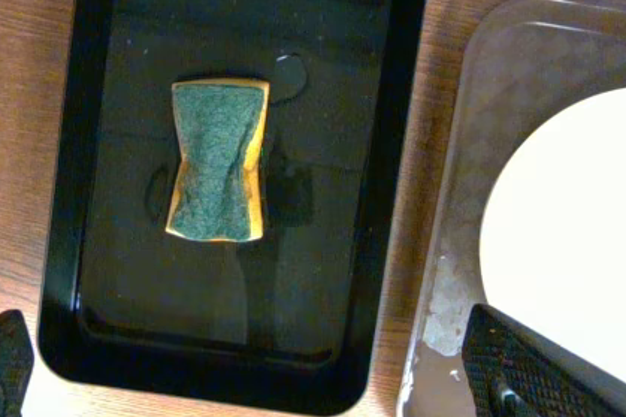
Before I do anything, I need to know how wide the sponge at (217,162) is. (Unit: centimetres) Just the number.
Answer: 4.5
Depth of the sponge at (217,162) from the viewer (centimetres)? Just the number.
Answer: 27.4
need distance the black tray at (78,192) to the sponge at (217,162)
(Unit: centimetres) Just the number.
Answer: 9.0
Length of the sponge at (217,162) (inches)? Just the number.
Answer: 3.6
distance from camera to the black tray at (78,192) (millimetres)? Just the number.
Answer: 294
